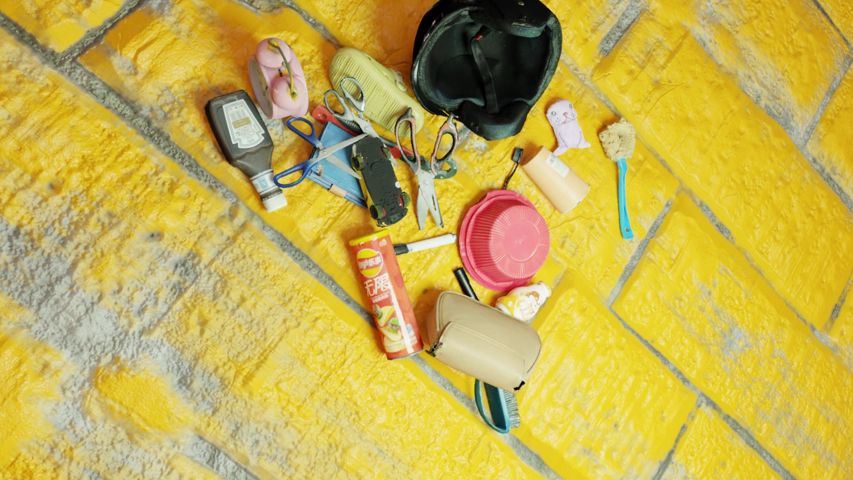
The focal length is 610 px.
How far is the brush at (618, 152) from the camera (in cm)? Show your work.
Edge pixels: (623, 117), (623, 237)
Physical size across the line of sight ≈ 24.9 cm
Size in the image = 237 - 117 = 120 px
Depth = focal length * physical size / size in the image = 610 * 24.9 / 120 = 126.6 cm
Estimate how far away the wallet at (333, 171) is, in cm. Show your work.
Edge pixels: (307, 176), (366, 205)
Physical size across the line of sight ≈ 11.4 cm
Size in the image = sqrt((366 - 307)^2 + (205 - 176)^2) = 66 px
Depth = focal length * physical size / size in the image = 610 * 11.4 / 66 = 105.4 cm
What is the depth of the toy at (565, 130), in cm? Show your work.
Edge pixels: (557, 99), (571, 148)
Physical size across the line of sight ≈ 10.0 cm
Size in the image = sqrt((571 - 557)^2 + (148 - 99)^2) = 51 px
Depth = focal length * physical size / size in the image = 610 * 10.0 / 51 = 119.6 cm
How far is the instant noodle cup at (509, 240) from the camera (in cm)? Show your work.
Edge pixels: (502, 189), (502, 291)
Physical size across the line of sight ≈ 19.0 cm
Size in the image = 291 - 189 = 102 px
Depth = focal length * physical size / size in the image = 610 * 19.0 / 102 = 113.6 cm
